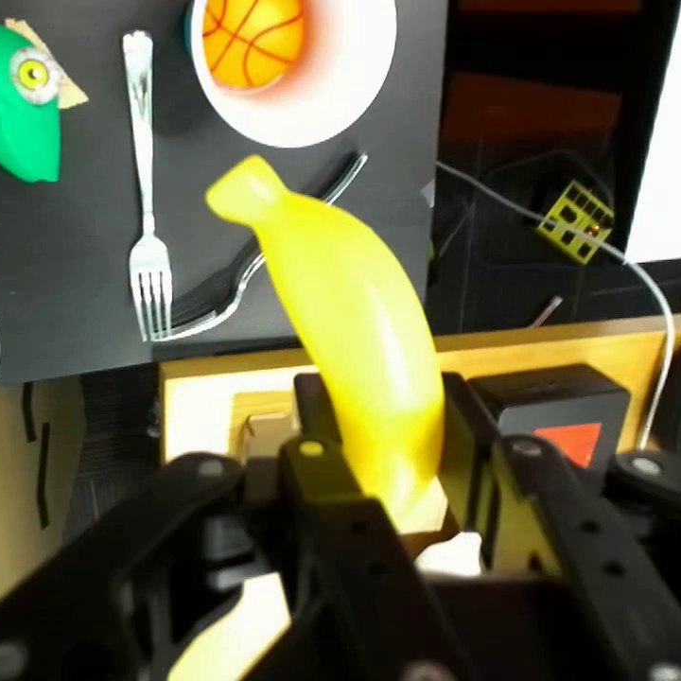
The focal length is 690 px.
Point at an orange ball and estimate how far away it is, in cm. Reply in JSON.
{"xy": [253, 39], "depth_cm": 36.9}
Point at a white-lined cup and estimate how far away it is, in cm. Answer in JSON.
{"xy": [343, 105], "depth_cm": 34.2}
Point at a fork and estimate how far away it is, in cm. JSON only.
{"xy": [144, 189], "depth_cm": 43.9}
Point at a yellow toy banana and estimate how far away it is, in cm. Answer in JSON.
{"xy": [357, 294], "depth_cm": 15.1}
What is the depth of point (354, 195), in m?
0.487
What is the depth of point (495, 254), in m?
1.491
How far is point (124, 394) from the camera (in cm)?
132.3
